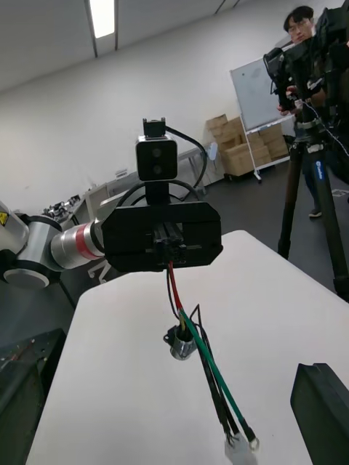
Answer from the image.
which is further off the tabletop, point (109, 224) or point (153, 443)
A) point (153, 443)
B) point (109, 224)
B
